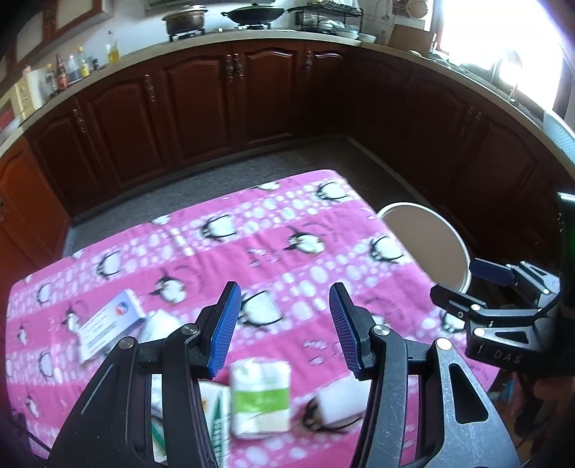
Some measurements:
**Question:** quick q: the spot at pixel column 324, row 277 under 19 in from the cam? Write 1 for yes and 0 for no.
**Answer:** 1

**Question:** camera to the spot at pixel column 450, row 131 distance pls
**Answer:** 75.1 cm

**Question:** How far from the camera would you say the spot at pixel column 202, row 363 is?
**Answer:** 6.4 cm

